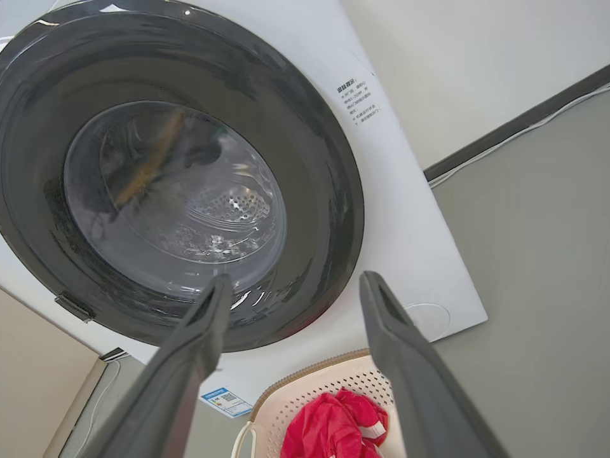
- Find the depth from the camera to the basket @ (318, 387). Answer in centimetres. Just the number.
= 52.7
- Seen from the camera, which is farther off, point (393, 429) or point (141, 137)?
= point (393, 429)
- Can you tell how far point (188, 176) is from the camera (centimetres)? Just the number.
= 45.1
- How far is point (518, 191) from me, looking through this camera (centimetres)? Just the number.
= 77.1
